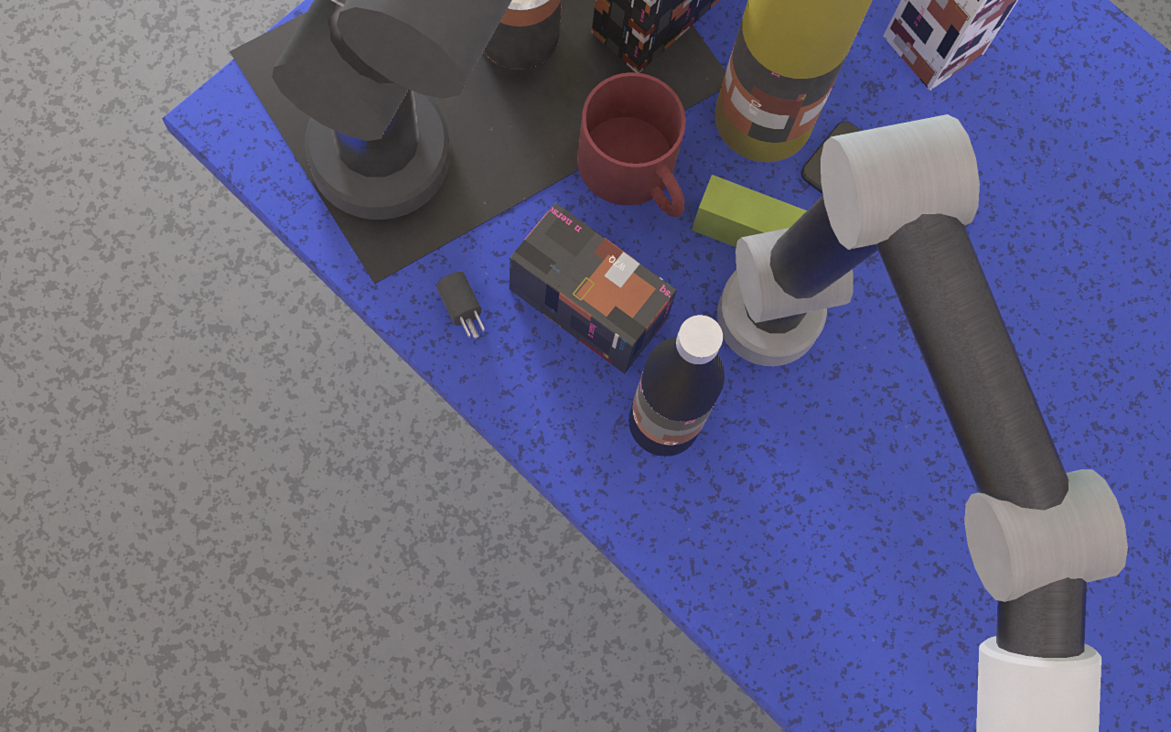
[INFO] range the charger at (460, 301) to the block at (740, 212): 0.24 meters
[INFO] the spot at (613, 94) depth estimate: 1.25 meters
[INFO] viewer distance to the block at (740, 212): 1.23 meters
